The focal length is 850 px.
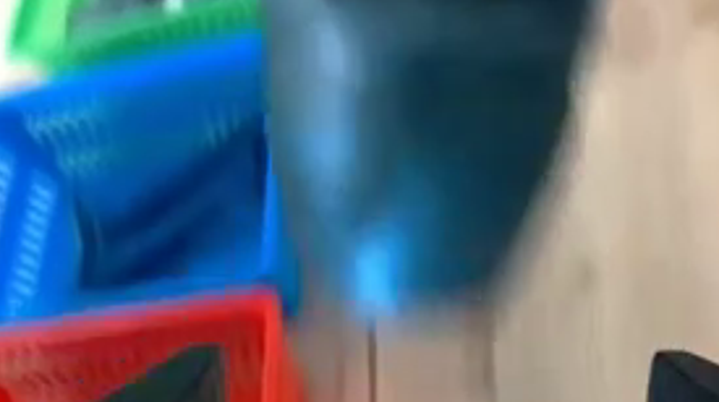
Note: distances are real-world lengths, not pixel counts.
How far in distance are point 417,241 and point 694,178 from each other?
0.228 m

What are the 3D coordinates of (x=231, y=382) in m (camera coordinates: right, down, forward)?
(-0.048, 0.068, 0.315)

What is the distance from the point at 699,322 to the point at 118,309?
0.197m

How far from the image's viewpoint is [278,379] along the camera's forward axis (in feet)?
0.857

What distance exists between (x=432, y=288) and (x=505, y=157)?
0.066 feet

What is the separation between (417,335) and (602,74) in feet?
0.431

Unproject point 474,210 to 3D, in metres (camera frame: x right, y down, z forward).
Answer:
(0.015, 0.001, 0.109)

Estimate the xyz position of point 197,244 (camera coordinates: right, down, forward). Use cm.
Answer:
(-6.9, 1.9, 36.4)

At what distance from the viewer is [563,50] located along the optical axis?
0.104 meters

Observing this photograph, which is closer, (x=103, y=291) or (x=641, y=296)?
(x=641, y=296)

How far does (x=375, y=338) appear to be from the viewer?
31.8 centimetres

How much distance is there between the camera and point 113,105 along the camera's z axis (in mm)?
369

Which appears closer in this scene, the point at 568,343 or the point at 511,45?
the point at 511,45

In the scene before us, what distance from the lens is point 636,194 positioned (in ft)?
1.024

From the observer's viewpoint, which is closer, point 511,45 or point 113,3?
point 511,45

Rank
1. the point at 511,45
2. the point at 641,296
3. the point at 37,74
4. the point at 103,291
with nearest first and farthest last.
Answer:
the point at 511,45 < the point at 641,296 < the point at 103,291 < the point at 37,74

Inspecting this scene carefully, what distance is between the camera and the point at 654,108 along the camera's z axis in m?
0.328

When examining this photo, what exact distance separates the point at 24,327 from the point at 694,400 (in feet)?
0.856

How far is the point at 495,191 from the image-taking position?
10.8 centimetres

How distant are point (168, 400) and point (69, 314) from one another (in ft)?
0.744

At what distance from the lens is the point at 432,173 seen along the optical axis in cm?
10.8

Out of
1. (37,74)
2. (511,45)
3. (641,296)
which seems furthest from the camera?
(37,74)

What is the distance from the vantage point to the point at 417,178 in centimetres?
10.9
